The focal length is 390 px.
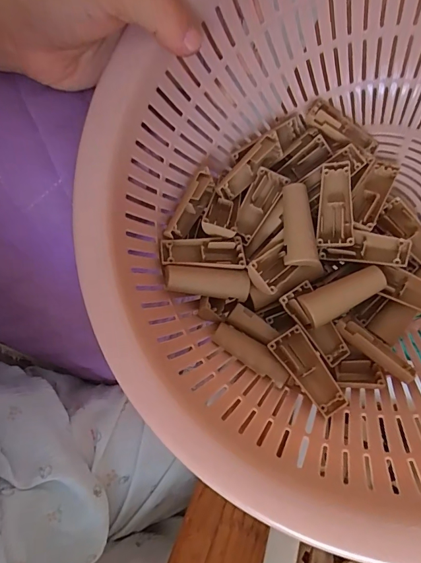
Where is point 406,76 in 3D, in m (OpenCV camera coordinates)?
(0.118, -0.123, 0.235)

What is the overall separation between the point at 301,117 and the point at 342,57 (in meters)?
0.040

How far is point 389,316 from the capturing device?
0.239m

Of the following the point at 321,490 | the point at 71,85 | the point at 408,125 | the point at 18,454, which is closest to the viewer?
the point at 321,490

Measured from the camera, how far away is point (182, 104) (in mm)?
223

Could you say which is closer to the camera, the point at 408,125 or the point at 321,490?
the point at 321,490

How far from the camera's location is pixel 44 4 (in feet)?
0.561

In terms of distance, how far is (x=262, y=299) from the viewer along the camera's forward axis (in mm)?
238

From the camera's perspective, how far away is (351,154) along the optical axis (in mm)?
236

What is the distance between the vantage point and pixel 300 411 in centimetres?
21.7

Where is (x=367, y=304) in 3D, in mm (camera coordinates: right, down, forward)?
(97, 14, 243)

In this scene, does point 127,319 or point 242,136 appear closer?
point 127,319

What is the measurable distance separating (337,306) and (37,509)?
31.8cm

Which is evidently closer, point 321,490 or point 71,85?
point 321,490

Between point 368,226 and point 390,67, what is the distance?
0.097m

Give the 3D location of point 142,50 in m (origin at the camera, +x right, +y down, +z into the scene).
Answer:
(-0.032, -0.108, 0.182)

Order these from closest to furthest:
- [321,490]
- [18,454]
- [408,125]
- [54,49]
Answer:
[321,490] → [54,49] → [408,125] → [18,454]

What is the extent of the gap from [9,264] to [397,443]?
26.2 centimetres

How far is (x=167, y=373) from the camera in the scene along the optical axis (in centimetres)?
19.0

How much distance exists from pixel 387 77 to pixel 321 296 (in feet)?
0.464

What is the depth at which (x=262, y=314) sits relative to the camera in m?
0.242

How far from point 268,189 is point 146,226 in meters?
0.082

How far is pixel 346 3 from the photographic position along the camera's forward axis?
21.1 centimetres
